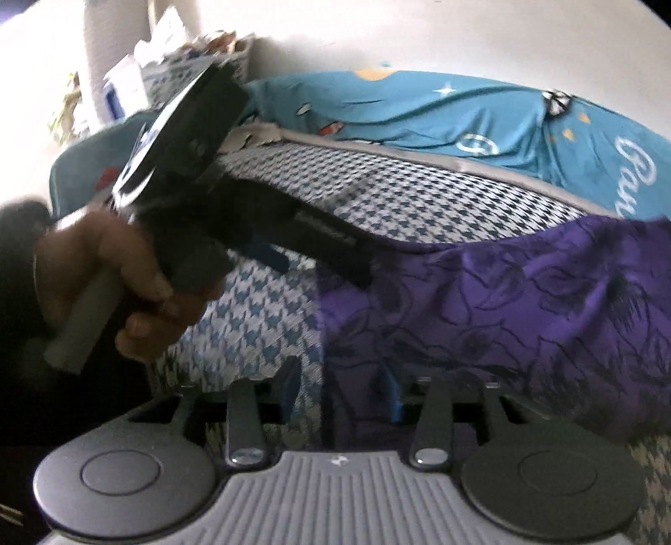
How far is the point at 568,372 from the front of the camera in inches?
5.98

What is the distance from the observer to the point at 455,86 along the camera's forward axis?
42.8 cm

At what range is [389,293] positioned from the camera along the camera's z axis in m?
0.23

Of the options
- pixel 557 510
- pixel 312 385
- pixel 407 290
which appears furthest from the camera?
pixel 407 290

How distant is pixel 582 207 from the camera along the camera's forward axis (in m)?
0.35

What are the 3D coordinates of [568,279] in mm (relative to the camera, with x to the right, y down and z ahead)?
(185, -7, 205)

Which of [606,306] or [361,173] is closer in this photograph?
[606,306]

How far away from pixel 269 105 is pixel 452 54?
447 mm

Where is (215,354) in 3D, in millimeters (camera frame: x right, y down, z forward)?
(-89, 48, 207)

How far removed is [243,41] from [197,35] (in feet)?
0.57

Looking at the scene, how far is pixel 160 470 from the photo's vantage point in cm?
4.5

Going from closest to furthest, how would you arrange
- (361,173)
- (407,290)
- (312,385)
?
(312,385)
(407,290)
(361,173)

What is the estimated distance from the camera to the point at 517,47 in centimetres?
36.2

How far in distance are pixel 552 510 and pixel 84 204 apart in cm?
67.7

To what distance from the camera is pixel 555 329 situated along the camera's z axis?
181 mm

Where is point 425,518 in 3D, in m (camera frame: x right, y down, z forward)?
(0.013, 0.036, 0.038)

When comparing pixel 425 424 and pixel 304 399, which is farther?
pixel 304 399

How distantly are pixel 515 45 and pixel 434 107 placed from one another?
0.699 ft

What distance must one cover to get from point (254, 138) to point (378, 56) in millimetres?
337

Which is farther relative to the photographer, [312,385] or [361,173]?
[361,173]

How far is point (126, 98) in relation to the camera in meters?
0.55

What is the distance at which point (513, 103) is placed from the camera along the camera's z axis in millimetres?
374

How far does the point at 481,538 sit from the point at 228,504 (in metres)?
0.04
